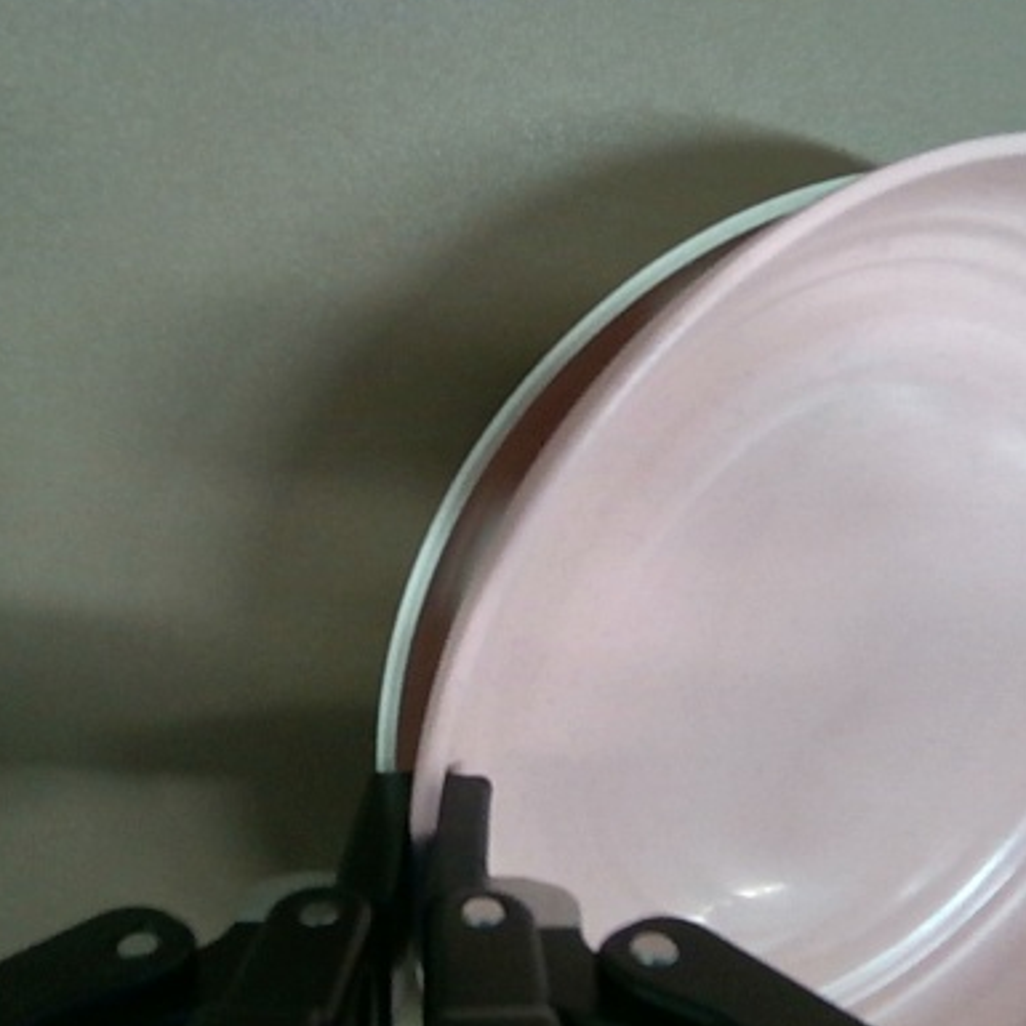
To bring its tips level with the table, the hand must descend 3.2 cm.
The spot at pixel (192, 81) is 0.0 cm above the table.
